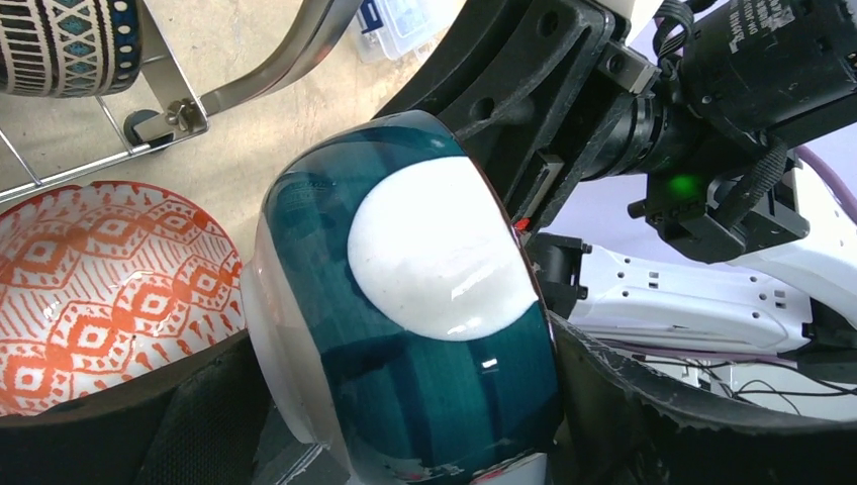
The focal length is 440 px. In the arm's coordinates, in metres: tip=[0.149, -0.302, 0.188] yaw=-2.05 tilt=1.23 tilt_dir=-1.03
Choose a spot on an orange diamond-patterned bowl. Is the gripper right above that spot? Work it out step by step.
Orange diamond-patterned bowl: at (120, 263)
Going straight down, the gripper lands at: (171, 308)
Gap right in the image: about -0.025 m
Gap up in the image: about 0.023 m
Image right, in the arm's axes = (cos(yaw), sin(yaw)) = (cos(-2.05), sin(-2.05)) = (-0.461, -0.887)
Image up, in the arm's axes = (-sin(yaw), cos(yaw)) = (0.887, -0.461)
Move = gap right * image right + gap up * image up = -0.025 * (-0.461, -0.887) + 0.023 * (0.887, -0.461) = (0.032, 0.012) m
Goal = tip + move = (0.149, -0.302) + (0.032, 0.012) = (0.181, -0.290) m
Length of the move = sqrt(0.032^2 + 0.012^2) = 0.034 m
Lined up (within 0.02 m)? 0.034 >= 0.02, so no
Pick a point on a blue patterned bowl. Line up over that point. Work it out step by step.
Blue patterned bowl: at (400, 333)
Going straight down, the gripper lands at: (171, 308)
Gap right in the image: about -0.050 m (measured in the arm's xy plane; from this camera angle, the point appears right of the landing spot)
Gap up in the image: about 0.001 m
Image right, in the arm's axes = (cos(yaw), sin(yaw)) = (cos(-2.05), sin(-2.05)) = (-0.461, -0.887)
Image up, in the arm's axes = (-sin(yaw), cos(yaw)) = (0.887, -0.461)
Move = gap right * image right + gap up * image up = -0.050 * (-0.461, -0.887) + 0.001 * (0.887, -0.461) = (0.024, 0.044) m
Goal = tip + move = (0.149, -0.302) + (0.024, 0.044) = (0.173, -0.258) m
Length of the move = sqrt(0.024^2 + 0.044^2) = 0.050 m
Lined up to begin with (within 0.02 m)? 0.050 >= 0.02, so no
